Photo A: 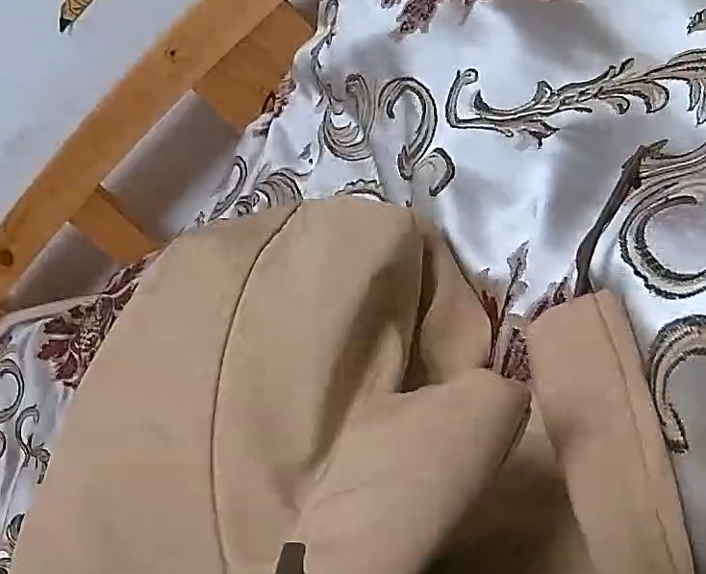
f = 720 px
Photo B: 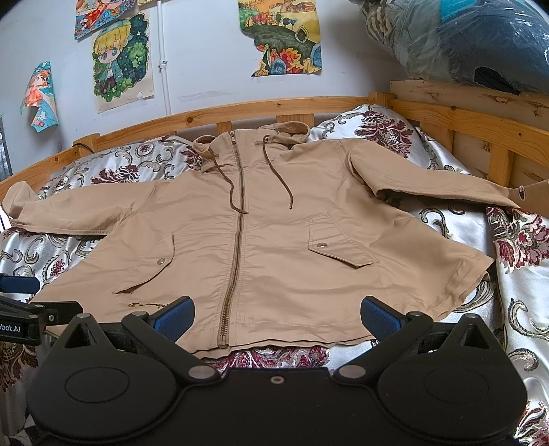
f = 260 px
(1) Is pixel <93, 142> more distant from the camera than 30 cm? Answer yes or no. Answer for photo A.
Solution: yes
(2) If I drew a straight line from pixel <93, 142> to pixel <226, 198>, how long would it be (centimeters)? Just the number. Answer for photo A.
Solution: 17.4
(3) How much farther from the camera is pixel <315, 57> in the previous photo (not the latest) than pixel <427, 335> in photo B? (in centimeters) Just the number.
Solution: 41.4
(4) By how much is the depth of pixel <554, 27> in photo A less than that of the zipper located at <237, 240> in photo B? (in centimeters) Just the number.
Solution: 9.8
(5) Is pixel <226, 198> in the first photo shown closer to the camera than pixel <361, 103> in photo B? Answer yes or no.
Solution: yes
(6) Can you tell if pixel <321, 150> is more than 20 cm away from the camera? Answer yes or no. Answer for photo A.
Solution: yes
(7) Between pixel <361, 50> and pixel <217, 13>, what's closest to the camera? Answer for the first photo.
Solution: pixel <361, 50>
